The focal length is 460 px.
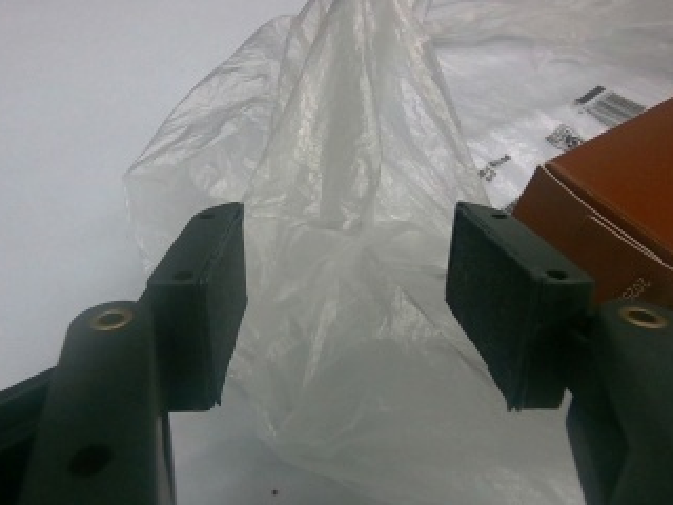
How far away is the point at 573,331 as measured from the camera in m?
0.077

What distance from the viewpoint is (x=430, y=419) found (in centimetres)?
13.1

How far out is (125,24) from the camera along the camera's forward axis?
0.863 feet

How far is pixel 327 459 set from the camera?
12.3 cm

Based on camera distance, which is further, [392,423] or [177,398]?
[392,423]

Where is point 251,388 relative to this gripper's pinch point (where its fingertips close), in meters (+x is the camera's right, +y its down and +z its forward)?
(-0.025, 0.045, 0.026)

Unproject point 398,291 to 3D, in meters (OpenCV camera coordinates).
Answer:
(0.020, 0.013, 0.148)

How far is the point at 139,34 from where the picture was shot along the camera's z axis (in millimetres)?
258

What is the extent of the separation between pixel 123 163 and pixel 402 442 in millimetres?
156

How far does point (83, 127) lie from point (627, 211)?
21.2 centimetres

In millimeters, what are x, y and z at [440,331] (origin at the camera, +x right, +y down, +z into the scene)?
(32, 24, 142)

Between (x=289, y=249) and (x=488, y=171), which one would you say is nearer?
(x=289, y=249)

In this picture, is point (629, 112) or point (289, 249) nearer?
point (289, 249)

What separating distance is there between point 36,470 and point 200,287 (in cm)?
3.4

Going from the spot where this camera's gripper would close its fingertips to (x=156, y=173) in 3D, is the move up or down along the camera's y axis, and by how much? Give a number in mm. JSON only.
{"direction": "up", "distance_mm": 20}

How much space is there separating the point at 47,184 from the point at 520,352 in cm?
18.4

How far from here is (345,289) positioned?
150mm

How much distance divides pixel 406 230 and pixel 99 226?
0.378 feet

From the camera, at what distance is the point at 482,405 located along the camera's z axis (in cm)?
13.5

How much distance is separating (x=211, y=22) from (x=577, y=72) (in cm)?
21.8

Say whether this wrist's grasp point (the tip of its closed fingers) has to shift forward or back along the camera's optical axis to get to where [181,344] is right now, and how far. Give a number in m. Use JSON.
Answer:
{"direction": "back", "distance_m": 0.032}

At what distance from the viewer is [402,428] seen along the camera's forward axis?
0.129 m

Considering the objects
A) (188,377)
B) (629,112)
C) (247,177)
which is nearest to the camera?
(188,377)

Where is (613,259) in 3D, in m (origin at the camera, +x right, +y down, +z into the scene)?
(0.070, 0.002, 0.117)

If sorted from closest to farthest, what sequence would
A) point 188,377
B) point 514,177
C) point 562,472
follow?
point 188,377
point 562,472
point 514,177

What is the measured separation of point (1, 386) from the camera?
0.127 m

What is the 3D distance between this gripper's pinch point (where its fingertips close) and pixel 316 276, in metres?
0.046
